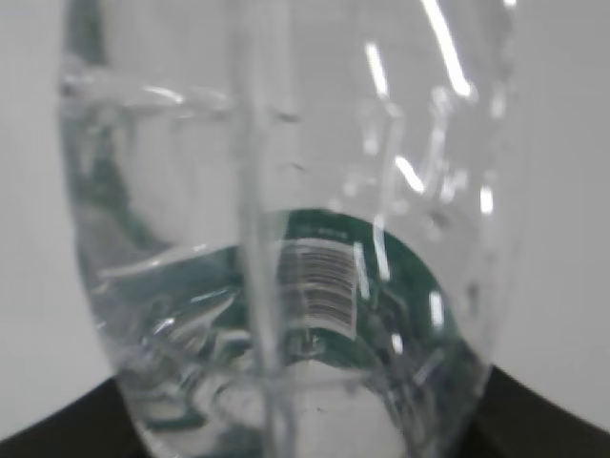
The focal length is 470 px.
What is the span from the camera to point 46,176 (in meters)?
0.363

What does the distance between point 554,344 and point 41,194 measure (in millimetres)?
367

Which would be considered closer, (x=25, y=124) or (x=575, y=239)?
(x=575, y=239)

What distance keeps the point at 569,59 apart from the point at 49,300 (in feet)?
1.300

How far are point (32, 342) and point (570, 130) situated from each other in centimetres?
38.8

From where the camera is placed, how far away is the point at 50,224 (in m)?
0.362

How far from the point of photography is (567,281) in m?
0.279

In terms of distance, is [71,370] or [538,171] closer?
[538,171]

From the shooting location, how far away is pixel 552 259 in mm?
283

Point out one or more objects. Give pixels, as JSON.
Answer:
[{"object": "bottle", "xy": [287, 172]}]

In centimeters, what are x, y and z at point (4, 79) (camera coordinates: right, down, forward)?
(-21.4, -9.3, 33.3)

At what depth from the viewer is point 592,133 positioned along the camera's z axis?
0.282 metres

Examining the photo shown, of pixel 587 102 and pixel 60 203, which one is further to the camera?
pixel 60 203

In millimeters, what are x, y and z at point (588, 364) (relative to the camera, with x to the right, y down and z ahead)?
(162, 87, 271)

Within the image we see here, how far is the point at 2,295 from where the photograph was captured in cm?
31.6

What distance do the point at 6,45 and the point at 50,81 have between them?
4.1 centimetres

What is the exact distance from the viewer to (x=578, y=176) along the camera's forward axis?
28.3cm

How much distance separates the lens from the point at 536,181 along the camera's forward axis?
0.953ft
